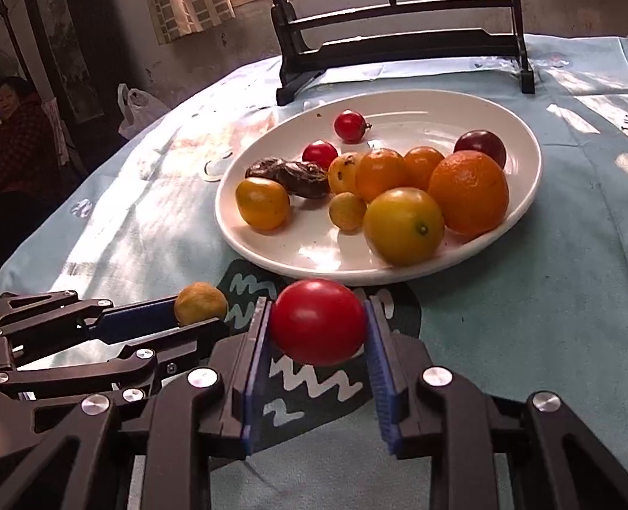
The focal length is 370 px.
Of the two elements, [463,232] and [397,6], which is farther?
[397,6]

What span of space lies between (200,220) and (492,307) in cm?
25.5

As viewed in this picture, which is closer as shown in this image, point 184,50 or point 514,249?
point 514,249

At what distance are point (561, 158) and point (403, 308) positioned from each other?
0.195m

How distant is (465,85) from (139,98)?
1129 mm

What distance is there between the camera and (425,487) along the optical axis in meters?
0.132

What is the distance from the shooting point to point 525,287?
18.5 cm

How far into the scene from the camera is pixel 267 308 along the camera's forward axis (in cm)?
12.0

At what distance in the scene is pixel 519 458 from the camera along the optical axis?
6.5cm

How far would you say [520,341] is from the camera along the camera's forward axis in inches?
6.46

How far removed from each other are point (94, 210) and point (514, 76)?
1.880 ft

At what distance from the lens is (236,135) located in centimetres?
44.6

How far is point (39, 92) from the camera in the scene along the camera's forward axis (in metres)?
1.518

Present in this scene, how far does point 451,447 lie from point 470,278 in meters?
0.158

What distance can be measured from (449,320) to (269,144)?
24.5 cm

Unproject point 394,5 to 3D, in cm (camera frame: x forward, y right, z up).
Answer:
(40.6, 10.9, 33.5)

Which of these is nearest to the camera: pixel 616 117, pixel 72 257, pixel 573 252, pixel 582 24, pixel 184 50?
pixel 573 252

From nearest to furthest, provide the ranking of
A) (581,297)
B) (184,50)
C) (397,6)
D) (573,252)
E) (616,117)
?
(581,297) < (573,252) < (616,117) < (397,6) < (184,50)

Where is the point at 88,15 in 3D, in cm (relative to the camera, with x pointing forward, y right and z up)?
(112.7, -101.3, 101.6)

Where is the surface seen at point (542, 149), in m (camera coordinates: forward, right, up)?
(0.269, 0.203, 0.088)

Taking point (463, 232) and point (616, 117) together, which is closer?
point (463, 232)

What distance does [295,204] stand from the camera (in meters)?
0.295

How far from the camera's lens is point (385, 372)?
3.39 inches
